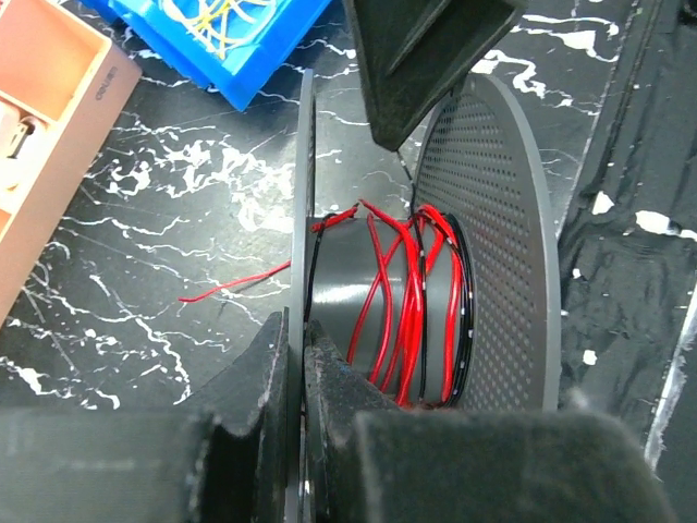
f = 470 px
**Question:** What's the z-distance of the point at (197,318) from the camera?
**Answer:** Around 0.347 m.

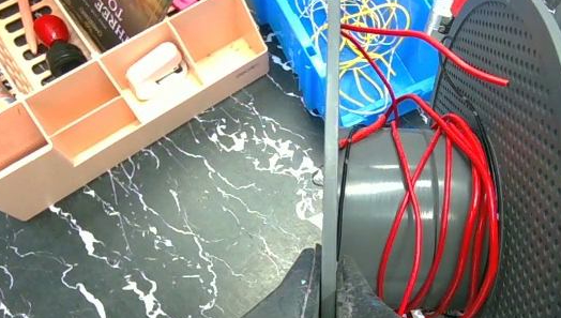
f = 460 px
**Question:** What's the z-distance of the point at (243,62) from the camera?
**Answer:** Around 0.545 m.

